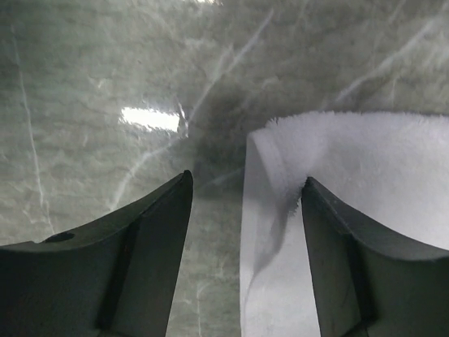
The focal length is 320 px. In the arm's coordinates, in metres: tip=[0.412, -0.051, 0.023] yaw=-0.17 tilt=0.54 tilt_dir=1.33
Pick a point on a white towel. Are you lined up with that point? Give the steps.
White towel: at (437, 179)
Where the gripper would land: (246, 172)
Error right in the image ~ 0.097 m
Error up in the image ~ -0.002 m
Image right, in the arm's axes = (cos(yaw), sin(yaw)) = (cos(-0.17), sin(-0.17)) = (0.986, -0.169)
Image up, in the arm's axes = (-sin(yaw), cos(yaw)) = (0.169, 0.986)
Move = error right * image right + error up * image up = 0.097 * (0.986, -0.169) + (-0.002) * (0.169, 0.986) = (0.095, -0.018) m
Goal = tip + move = (0.412, -0.051) + (0.095, -0.018) = (0.507, -0.069) m
Length of the move = sqrt(0.095**2 + (-0.018)**2) = 0.097 m
Lined up (within 0.02 m)? 0.097 >= 0.02, so no
